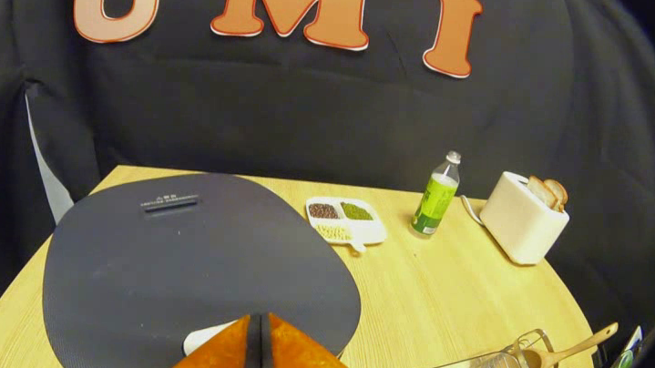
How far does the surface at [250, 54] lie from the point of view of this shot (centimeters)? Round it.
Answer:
About 60 centimeters.
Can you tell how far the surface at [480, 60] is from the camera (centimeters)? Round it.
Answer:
Looks like 67 centimeters.
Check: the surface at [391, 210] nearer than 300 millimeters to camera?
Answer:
no
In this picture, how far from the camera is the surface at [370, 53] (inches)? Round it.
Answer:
It's roughly 25 inches from the lens.
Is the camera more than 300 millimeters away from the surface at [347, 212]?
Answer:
yes
